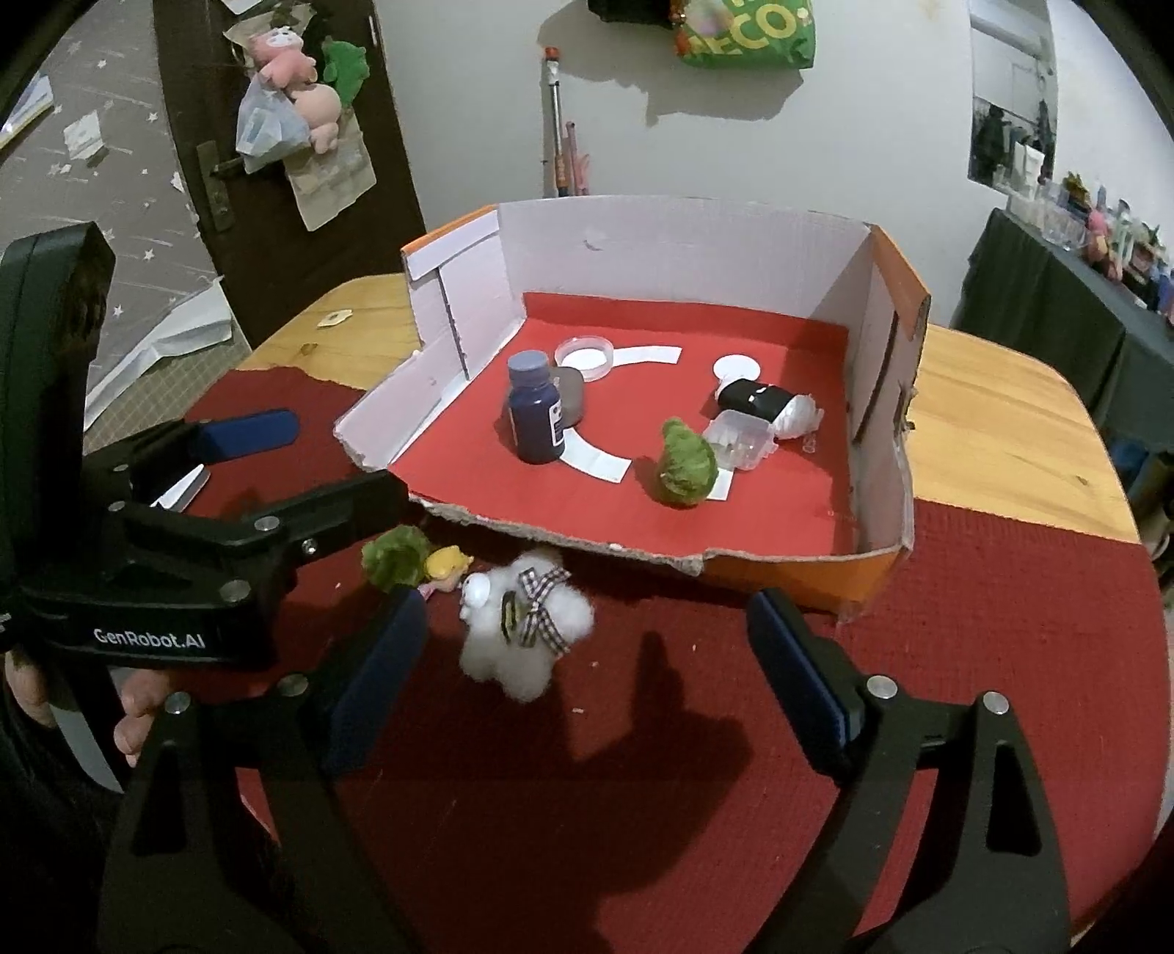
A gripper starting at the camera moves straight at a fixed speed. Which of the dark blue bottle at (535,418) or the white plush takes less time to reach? the white plush
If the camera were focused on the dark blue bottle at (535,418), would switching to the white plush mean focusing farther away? no
